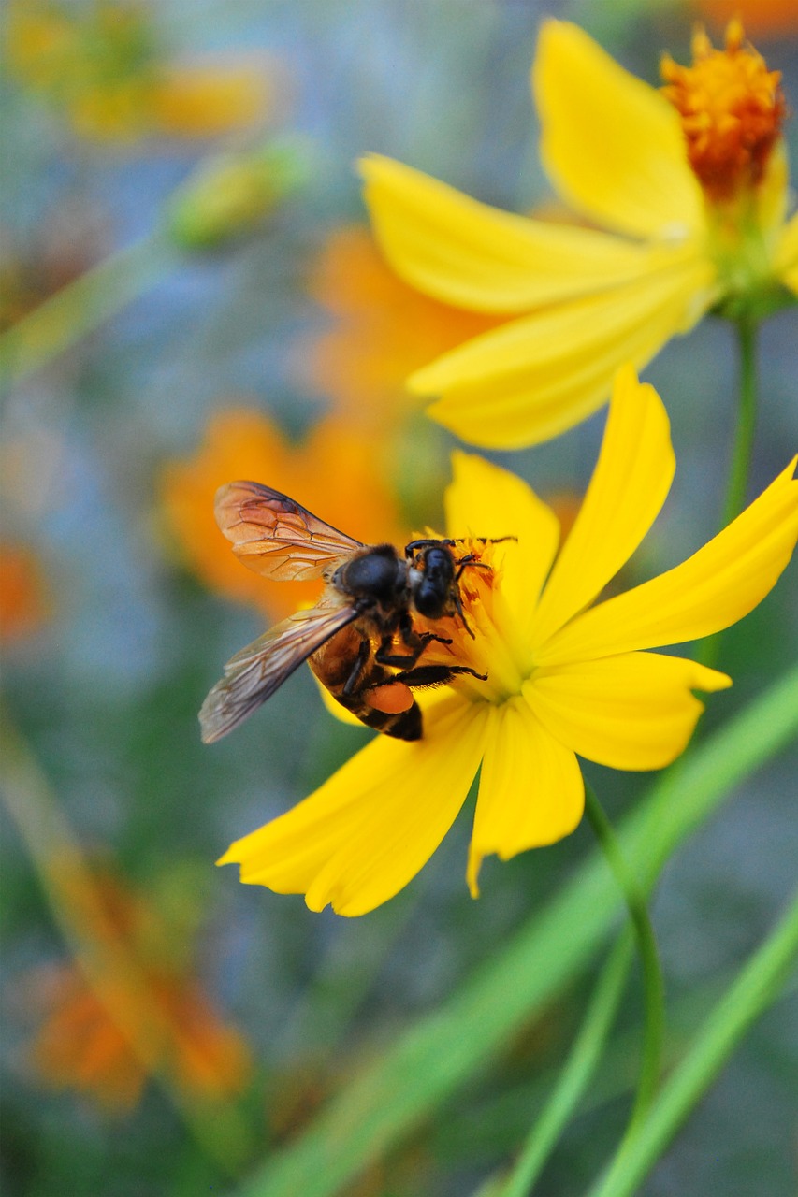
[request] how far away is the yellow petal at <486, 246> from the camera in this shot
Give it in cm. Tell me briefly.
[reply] 14.5 centimetres from the camera.
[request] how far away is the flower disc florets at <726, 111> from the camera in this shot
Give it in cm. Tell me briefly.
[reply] 14.2 centimetres from the camera.
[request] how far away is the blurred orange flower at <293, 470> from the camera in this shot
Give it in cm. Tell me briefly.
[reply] 21.5 centimetres from the camera.
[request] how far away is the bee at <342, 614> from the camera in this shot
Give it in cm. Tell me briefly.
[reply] 12.5 centimetres from the camera.
